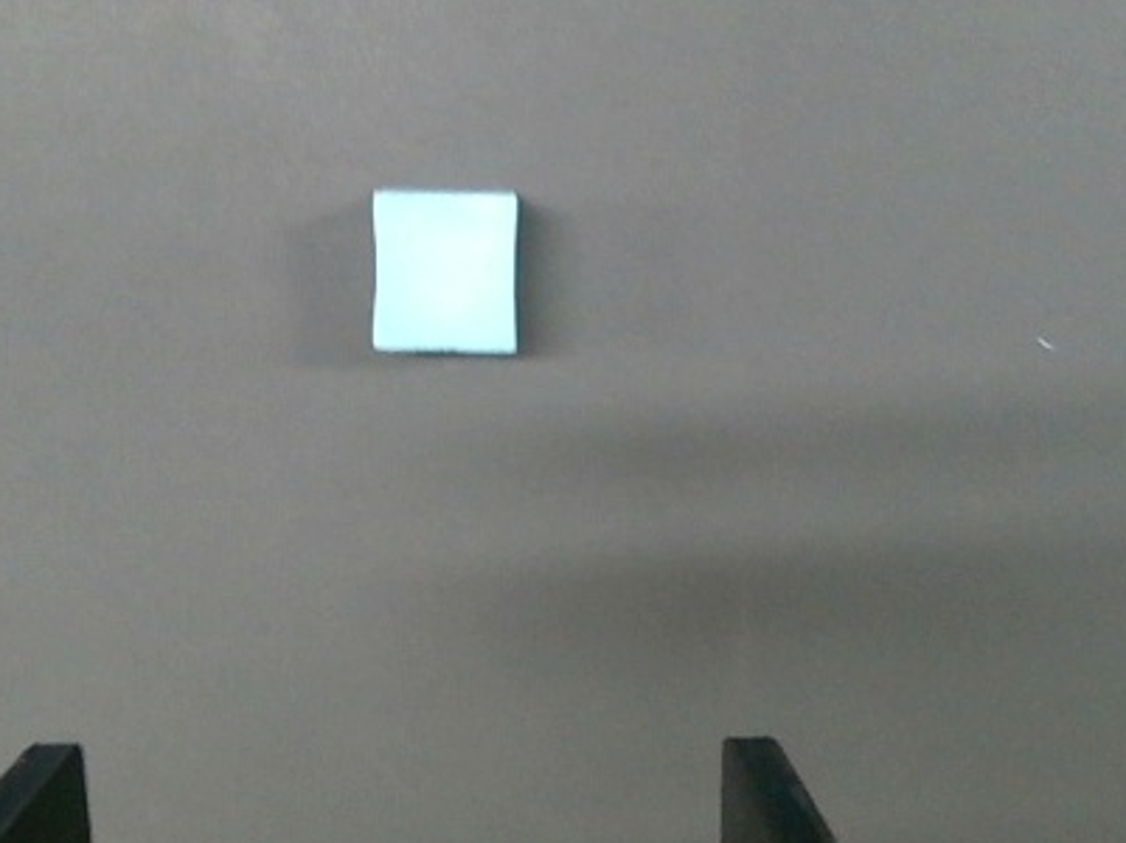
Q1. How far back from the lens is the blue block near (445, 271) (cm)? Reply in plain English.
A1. In this image, the depth of the blue block near (445, 271) is roughly 44.6 centimetres.

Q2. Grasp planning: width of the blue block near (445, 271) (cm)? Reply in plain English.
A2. The physical width of the blue block near (445, 271) comes out to 5.9 centimetres.

